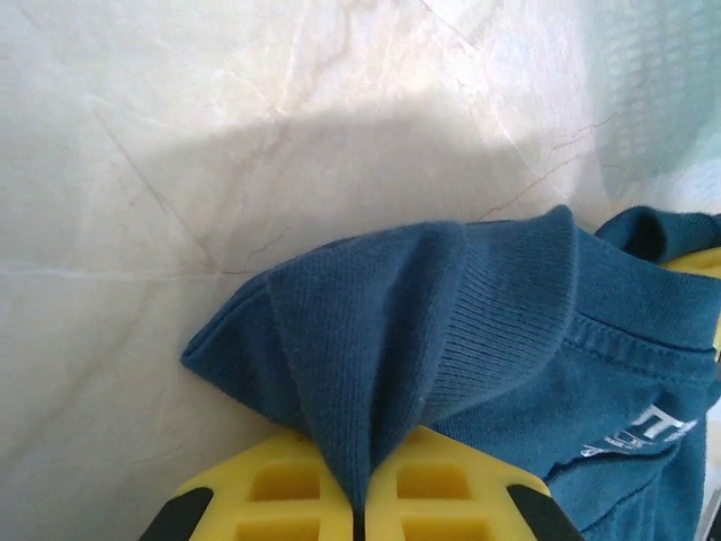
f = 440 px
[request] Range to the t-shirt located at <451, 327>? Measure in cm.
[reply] That's 6.9 cm.
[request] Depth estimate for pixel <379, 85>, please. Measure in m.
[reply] Close to 0.091 m.
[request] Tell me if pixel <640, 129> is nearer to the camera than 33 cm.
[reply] yes
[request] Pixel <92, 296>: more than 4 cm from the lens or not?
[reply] yes
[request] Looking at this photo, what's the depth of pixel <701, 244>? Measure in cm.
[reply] Around 15.1 cm.
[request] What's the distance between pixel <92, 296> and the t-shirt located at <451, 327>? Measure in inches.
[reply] My estimate is 2.1 in.
